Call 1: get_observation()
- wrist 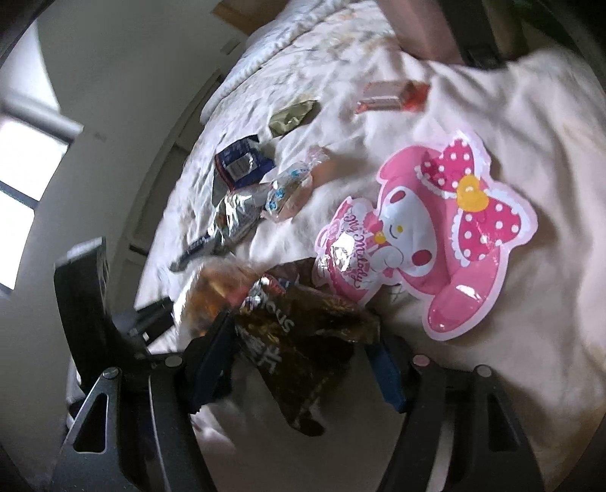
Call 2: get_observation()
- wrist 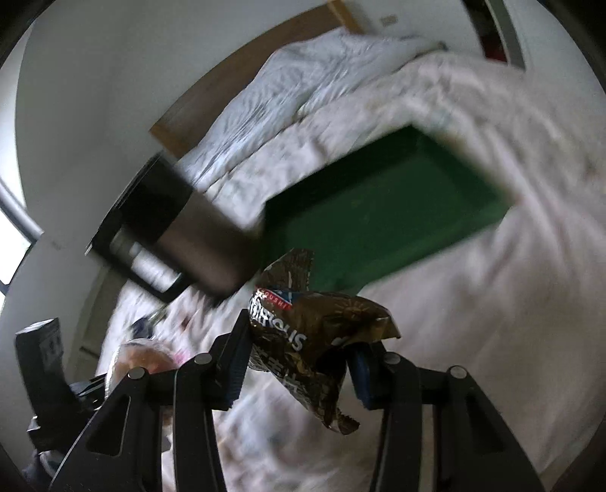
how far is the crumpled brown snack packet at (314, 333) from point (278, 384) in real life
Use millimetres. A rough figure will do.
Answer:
Approx. 172 millimetres
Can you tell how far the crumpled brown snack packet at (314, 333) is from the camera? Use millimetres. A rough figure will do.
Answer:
Approx. 81 millimetres
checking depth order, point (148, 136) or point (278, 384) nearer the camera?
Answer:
Point (278, 384)
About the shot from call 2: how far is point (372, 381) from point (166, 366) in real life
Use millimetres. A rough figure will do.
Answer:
Approx. 168 millimetres
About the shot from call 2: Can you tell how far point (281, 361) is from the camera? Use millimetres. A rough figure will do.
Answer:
Approx. 87 millimetres
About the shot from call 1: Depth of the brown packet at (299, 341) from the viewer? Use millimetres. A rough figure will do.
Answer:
Approx. 89 millimetres
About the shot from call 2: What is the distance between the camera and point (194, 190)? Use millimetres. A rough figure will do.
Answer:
Approx. 295 millimetres
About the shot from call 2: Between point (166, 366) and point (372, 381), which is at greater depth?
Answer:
Point (166, 366)
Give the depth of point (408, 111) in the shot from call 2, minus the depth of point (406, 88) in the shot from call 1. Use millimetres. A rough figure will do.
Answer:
259 millimetres
